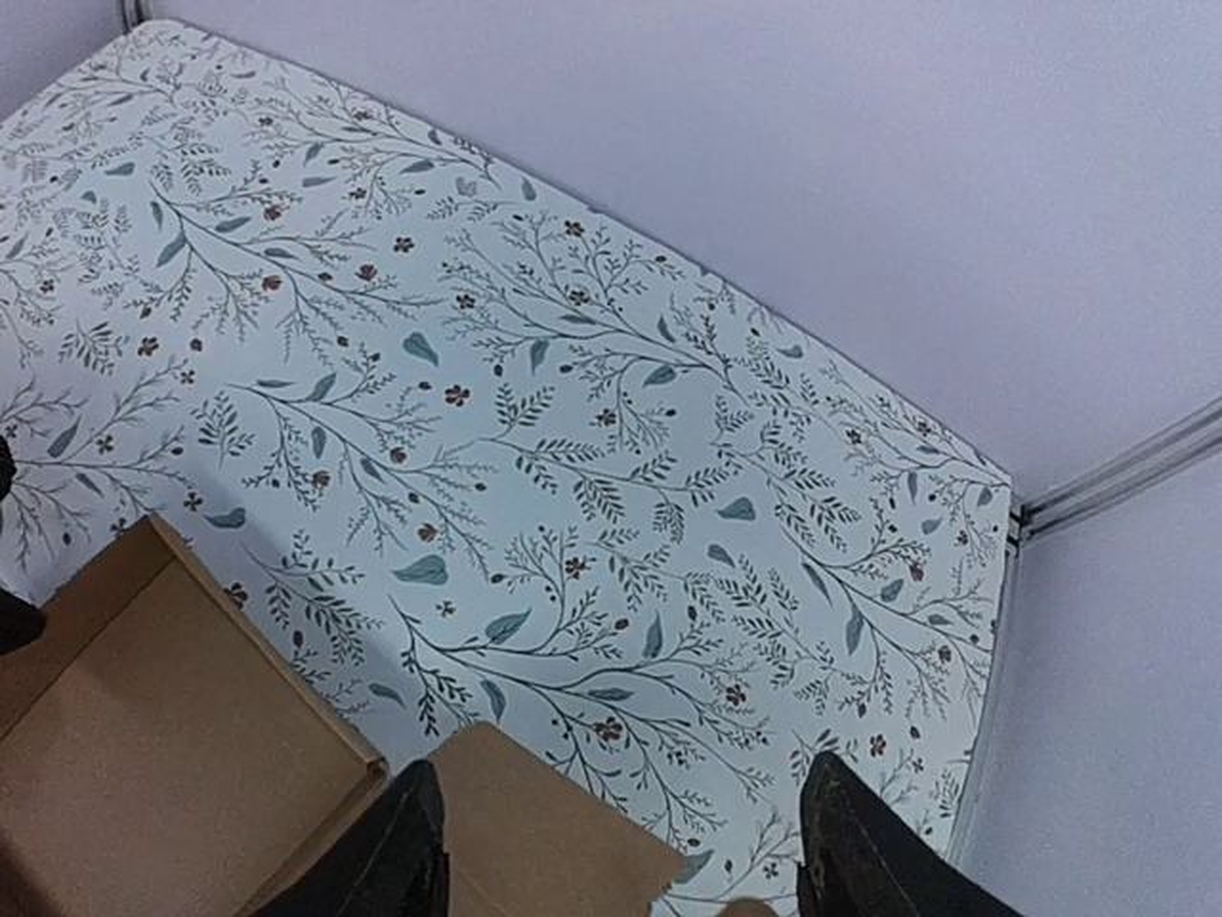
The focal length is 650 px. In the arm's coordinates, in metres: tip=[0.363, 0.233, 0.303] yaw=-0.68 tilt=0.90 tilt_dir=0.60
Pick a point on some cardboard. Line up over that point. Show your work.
Cardboard: at (180, 774)
Going straight down, the gripper lands at: (449, 741)
Error right in the picture ≈ -0.160 m
Error up in the picture ≈ -0.037 m
Picture right, in the arm's axes = (cos(yaw), sin(yaw)) = (cos(-0.68), sin(-0.68)) = (0.778, -0.629)
Picture up, in the arm's axes = (-sin(yaw), cos(yaw)) = (0.629, 0.778)
Move = error right × picture right + error up × picture up = -0.160 × (0.778, -0.629) + (-0.037) × (0.629, 0.778) = (-0.148, 0.072) m
Target = tip + move = (0.363, 0.233) + (-0.148, 0.072) = (0.215, 0.305) m
Length of the move = √((-0.148)² + 0.072²) = 0.165 m
Already lined up (within 0.02 m)? 0.165 ≥ 0.02, so no
